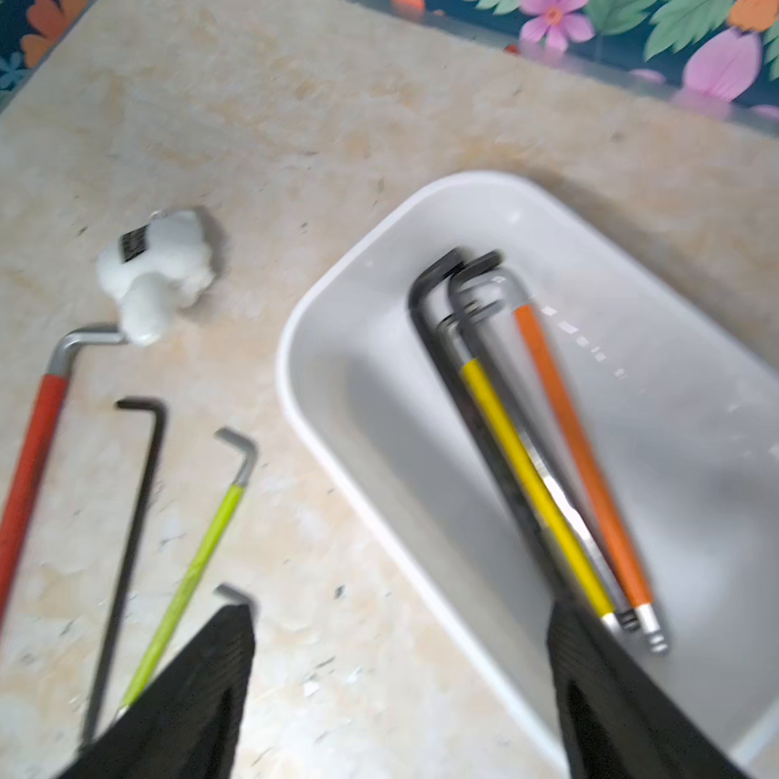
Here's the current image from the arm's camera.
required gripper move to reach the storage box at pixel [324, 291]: left 1.2 in; up 1.1 in; forward 6.1 in
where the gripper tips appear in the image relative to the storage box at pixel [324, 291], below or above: below
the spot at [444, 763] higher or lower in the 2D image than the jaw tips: lower
